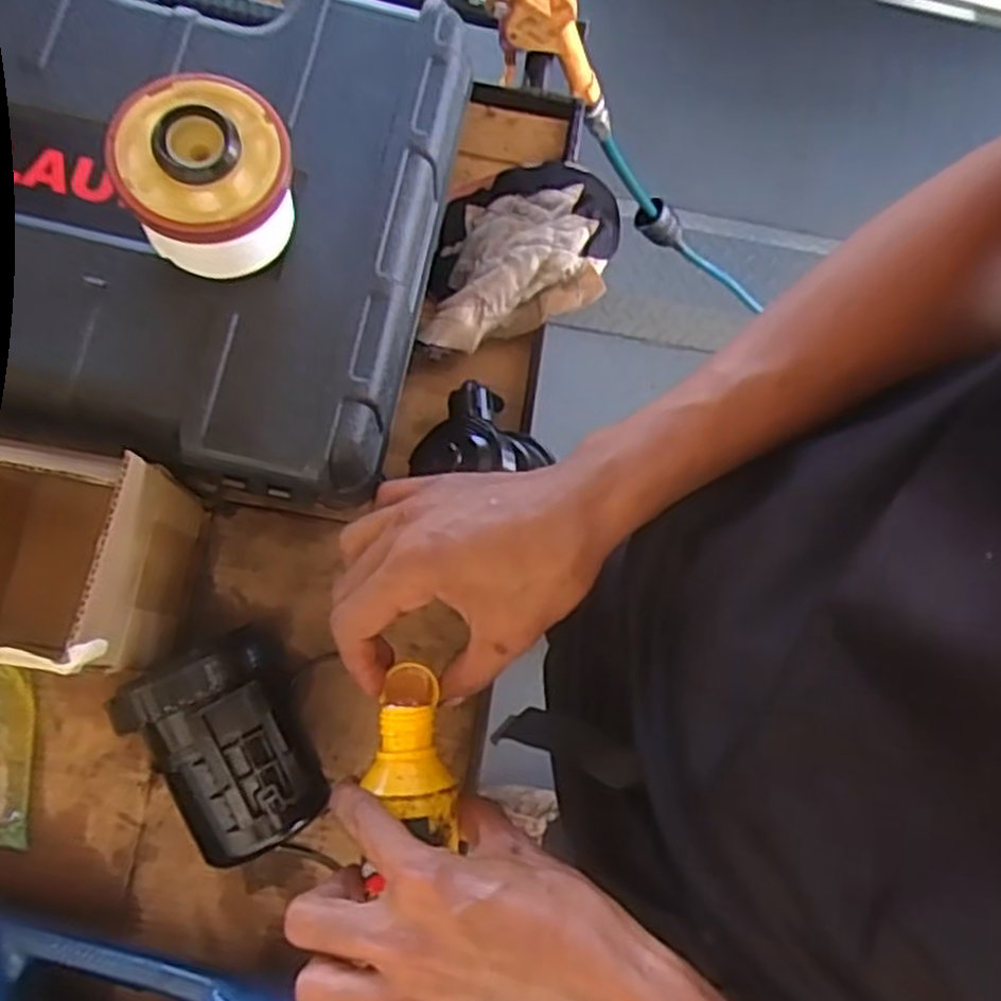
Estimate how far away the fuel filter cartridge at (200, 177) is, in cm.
41.1
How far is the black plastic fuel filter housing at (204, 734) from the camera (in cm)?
48.3
